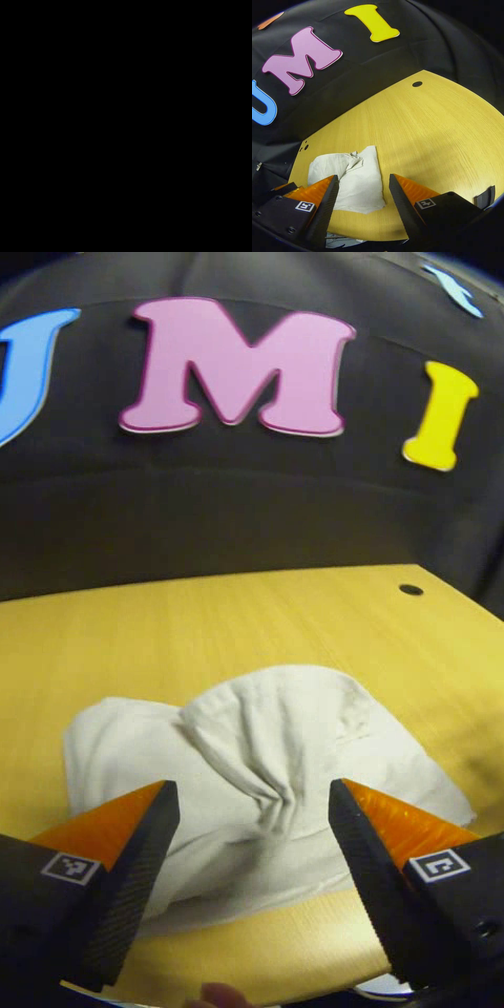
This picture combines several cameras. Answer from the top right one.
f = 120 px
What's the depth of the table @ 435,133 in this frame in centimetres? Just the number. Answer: 30.8
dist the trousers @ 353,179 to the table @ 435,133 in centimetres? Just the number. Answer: 29.7
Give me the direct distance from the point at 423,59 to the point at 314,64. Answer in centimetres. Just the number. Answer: 62.3
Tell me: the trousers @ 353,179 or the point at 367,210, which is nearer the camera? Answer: point at 367,210
